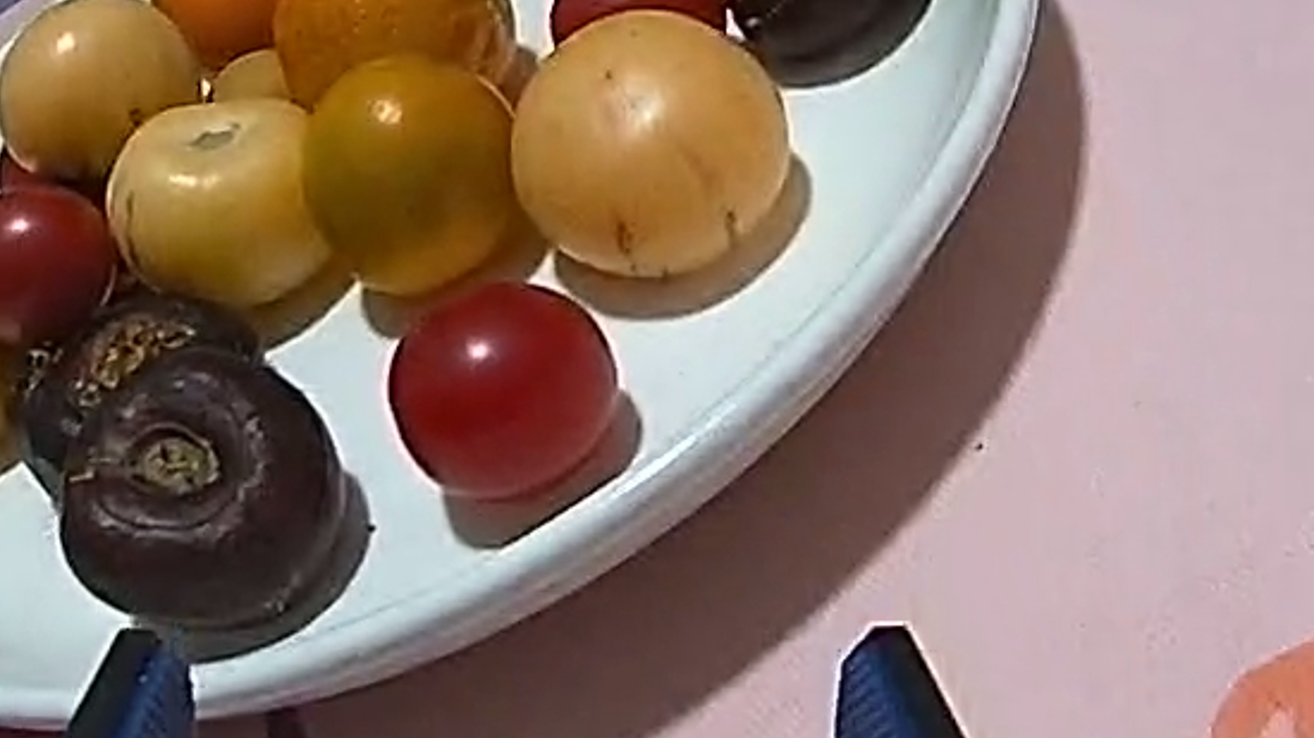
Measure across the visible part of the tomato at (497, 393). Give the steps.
Real span ≈ 3.0 cm
Edge pixels: (394, 419), (615, 364)
Span in the image = sqrt((615 - 394)^2 + (419 - 364)^2) = 228 px
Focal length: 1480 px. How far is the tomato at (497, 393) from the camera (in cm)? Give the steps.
Depth = focal length * real span / span in the image = 1480 * 3.0 / 228 = 19.5 cm
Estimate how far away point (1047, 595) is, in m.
0.167
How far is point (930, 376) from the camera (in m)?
0.200
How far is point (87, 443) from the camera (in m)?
0.211
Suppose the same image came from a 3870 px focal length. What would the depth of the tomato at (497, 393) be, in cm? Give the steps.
Depth = focal length * real span / span in the image = 3870 * 3.0 / 228 = 50.9 cm
